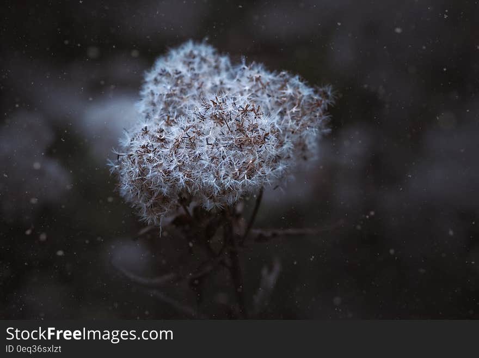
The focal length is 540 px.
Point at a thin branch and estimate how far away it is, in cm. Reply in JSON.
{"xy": [234, 265], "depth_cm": 20.7}
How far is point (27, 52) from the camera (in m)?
0.246
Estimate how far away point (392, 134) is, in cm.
27.5
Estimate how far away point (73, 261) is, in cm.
24.5
